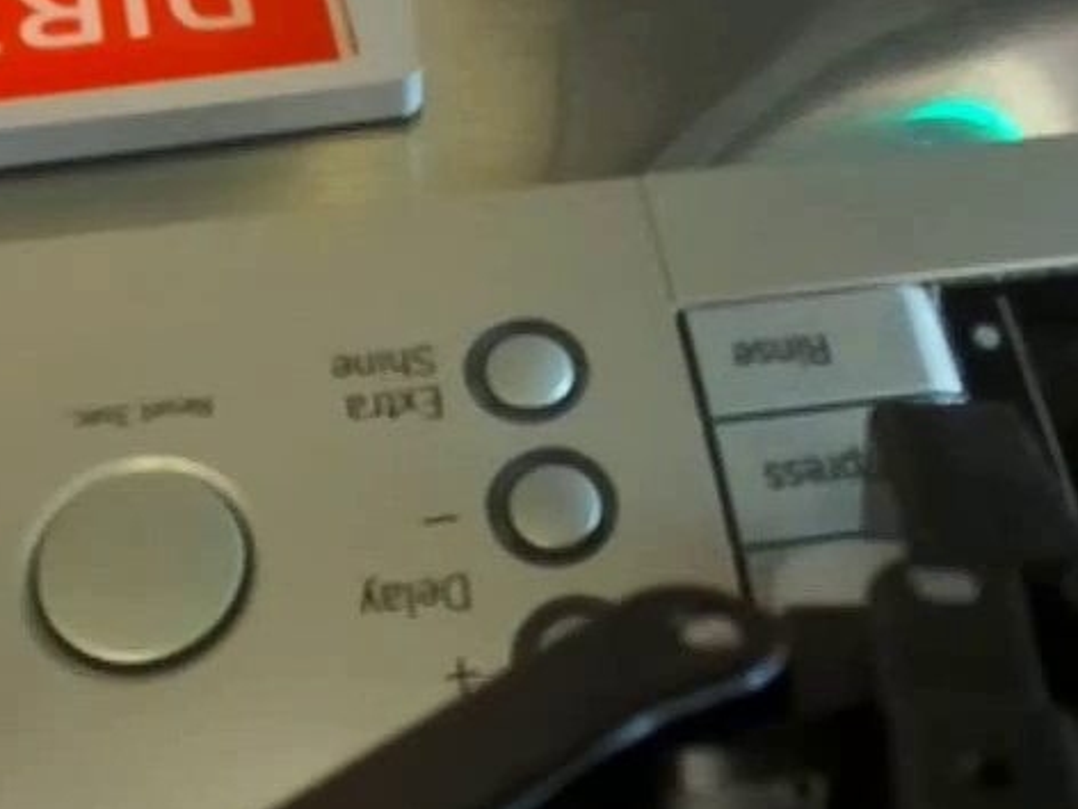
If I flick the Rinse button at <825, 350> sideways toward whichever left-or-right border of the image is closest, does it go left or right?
right

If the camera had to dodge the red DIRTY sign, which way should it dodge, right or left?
right

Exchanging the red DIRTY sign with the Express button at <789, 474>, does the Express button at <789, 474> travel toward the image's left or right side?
left

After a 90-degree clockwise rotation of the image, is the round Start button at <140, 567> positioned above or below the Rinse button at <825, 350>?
above

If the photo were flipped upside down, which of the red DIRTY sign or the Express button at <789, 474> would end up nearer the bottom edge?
the red DIRTY sign

